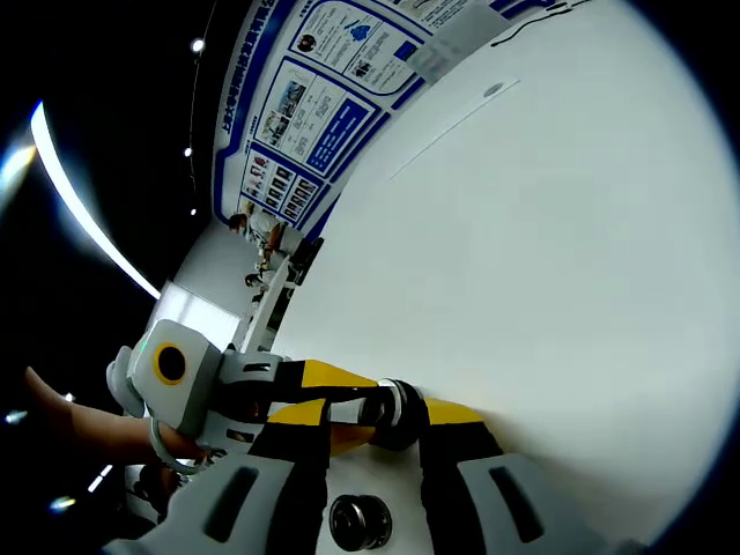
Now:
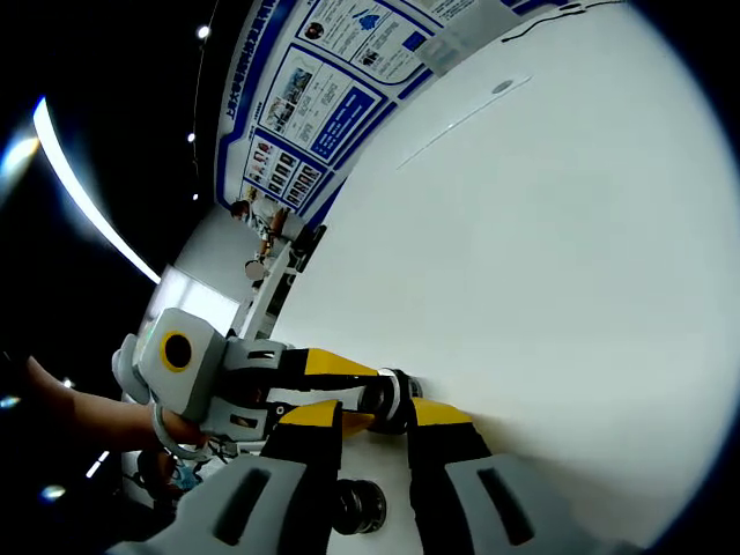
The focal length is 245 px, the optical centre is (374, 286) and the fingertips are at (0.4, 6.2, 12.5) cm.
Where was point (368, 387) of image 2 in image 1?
[368, 399]
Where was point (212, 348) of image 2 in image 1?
[206, 361]
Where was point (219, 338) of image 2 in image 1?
[214, 351]
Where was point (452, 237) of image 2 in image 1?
[449, 241]
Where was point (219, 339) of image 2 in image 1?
[214, 352]
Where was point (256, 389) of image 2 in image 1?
[253, 402]
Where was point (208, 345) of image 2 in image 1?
[203, 357]
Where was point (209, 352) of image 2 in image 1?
[204, 364]
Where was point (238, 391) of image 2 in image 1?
[235, 405]
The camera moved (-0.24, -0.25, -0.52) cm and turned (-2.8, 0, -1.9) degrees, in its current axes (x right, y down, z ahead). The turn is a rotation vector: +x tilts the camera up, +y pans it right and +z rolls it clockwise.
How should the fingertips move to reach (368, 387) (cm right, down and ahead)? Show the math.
Match in image 1: (368, 399)
Lens distortion: small
Corrected for the turn = (368, 399) rotated by (2.8, 0, 1.9) degrees = (365, 385)
Parallax in x = 365 − 368 = -3 px, too small to triangulate
Depth ≈ 14.2 cm
Right of the camera ≈ -0.4 cm
Down from the camera ≈ 6.3 cm
From the fingertips = (right, down, depth) − fingertips = (-0.4, 6.3, 14.2) − (0.4, 6.2, 12.5) = (-0.8, 0.1, 1.7) cm
Between the fingers? no
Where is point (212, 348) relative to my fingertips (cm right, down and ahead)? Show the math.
Match in image 1: (206, 361)
Lens distortion: too large to triangulate
Depth ≈ 13.6 cm
Right of the camera ≈ -11.0 cm
Down from the camera ≈ 4.2 cm
From the fingertips = (right, down, depth) − fingertips = (-11.0, 4.2, 13.6) − (0.4, 6.2, 12.5) = (-11.4, -2.0, 1.1) cm
Between the fingers? no
